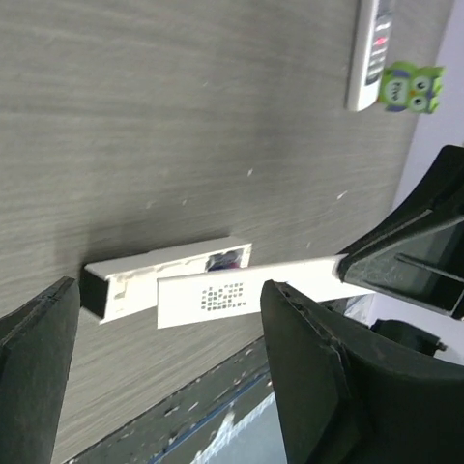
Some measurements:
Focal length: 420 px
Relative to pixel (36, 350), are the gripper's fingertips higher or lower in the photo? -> Higher
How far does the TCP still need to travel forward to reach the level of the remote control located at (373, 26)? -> Around 33.1cm
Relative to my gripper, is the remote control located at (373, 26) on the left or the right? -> Right
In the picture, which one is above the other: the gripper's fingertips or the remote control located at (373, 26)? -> The remote control located at (373, 26)
